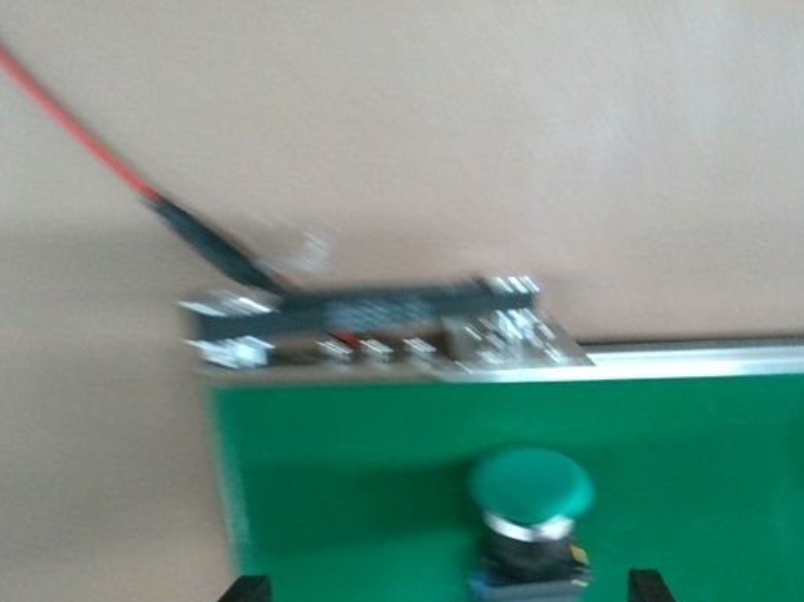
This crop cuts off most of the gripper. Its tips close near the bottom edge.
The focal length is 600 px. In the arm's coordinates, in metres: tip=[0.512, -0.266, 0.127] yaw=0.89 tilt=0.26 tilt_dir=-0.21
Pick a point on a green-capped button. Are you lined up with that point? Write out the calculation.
Green-capped button: at (526, 484)
Going straight down, the gripper lands at: (443, 479)
Offset right in the picture ~ 0.029 m
Offset up in the picture ~ 0.000 m
Picture right, in the arm's axes = (cos(yaw), sin(yaw)) = (cos(0.89), sin(0.89)) = (0.629, 0.777)
Picture up, in the arm's axes = (-sin(yaw), cos(yaw)) = (-0.777, 0.629)
Move = offset right * picture right + offset up * picture up = 0.029 * (0.629, 0.777) + 0.000 * (-0.777, 0.629) = (0.018, 0.023) m
New position = tip + move = (0.512, -0.266) + (0.018, 0.023) = (0.530, -0.243) m
Distance to move = sqrt(0.018**2 + 0.023**2) = 0.029 m
Lined up (within 0.02 m)? 0.029 >= 0.02, so no
